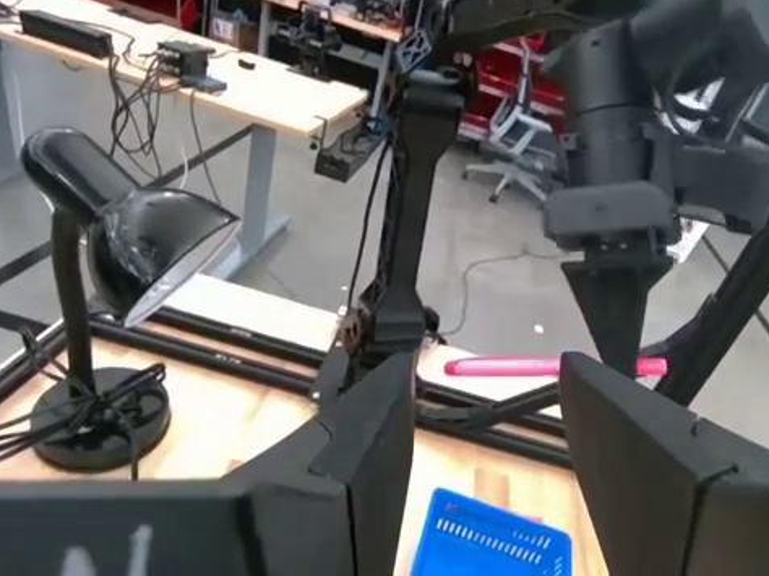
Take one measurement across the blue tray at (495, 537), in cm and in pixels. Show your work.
Physical size ~ 14.8 cm
Opposite edges: (422, 532), (563, 532)
Apparent size = 563 - 422 = 141 px
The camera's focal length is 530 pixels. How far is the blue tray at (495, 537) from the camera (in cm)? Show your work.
Depth = focal length * physical size / apparent size = 530 * 14.8 / 141 = 55.6 cm
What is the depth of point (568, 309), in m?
2.89
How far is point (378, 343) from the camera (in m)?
0.62
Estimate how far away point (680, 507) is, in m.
0.06
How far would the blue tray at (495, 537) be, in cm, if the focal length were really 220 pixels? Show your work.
Depth = focal length * physical size / apparent size = 220 * 14.8 / 141 = 23.1 cm
